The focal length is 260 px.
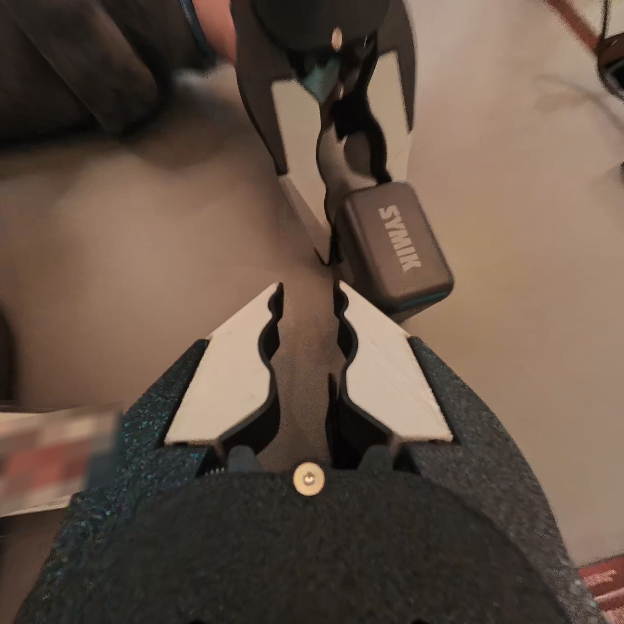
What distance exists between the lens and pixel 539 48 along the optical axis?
250mm

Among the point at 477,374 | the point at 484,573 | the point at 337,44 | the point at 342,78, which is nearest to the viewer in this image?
the point at 484,573

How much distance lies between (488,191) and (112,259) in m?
0.311

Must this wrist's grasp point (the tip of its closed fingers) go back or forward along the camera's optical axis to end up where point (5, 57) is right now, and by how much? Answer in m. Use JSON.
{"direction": "forward", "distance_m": 0.025}

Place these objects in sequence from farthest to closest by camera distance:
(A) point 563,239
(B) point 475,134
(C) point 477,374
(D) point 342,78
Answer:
(B) point 475,134 → (A) point 563,239 → (C) point 477,374 → (D) point 342,78

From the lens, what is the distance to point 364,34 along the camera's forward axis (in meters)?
0.133

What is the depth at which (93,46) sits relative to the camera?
6.66 inches

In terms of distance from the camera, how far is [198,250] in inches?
8.26

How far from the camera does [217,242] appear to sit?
0.692ft

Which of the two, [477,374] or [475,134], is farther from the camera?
[475,134]

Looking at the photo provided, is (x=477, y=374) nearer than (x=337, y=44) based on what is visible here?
No

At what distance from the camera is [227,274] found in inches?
8.06

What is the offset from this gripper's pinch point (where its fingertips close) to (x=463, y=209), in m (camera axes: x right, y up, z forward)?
(0.124, 0.068, 0.061)

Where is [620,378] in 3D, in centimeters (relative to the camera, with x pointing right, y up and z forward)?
(21.2, -4.5, 18.0)

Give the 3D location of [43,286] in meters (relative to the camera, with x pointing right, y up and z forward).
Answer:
(-0.211, 0.020, 0.205)

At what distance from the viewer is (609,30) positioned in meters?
0.255

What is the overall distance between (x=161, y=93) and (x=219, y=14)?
0.397 ft

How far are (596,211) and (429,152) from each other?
14.0cm

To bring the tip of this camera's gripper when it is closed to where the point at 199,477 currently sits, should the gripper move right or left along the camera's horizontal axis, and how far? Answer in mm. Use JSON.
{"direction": "left", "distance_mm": 23}

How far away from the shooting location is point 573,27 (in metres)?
0.255

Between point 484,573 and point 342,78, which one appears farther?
point 342,78

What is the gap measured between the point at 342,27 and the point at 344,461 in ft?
0.795

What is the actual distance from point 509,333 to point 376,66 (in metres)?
0.191

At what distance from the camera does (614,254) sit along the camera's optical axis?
20.1 centimetres

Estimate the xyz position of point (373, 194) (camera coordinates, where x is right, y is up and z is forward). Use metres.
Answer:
(0.035, 0.067, 0.148)

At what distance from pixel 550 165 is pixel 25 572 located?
47.6 cm

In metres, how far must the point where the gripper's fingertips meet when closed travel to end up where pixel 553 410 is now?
0.185
